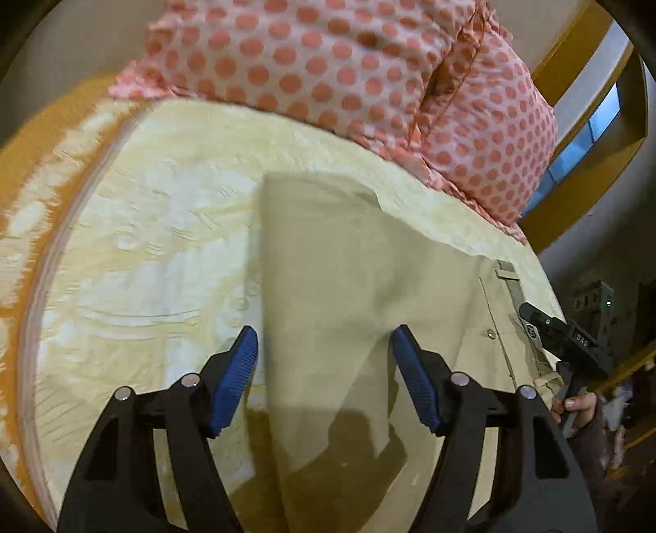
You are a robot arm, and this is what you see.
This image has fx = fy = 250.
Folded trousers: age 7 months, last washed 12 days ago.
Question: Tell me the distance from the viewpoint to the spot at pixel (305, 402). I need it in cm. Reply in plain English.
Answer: Around 10.5 cm.

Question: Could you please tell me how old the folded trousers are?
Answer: 7 months

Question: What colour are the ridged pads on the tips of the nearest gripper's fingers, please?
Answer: The ridged pads are blue.

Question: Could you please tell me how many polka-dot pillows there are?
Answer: Two pillows

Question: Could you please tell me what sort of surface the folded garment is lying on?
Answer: It is lying on a bed with a patterned cover.

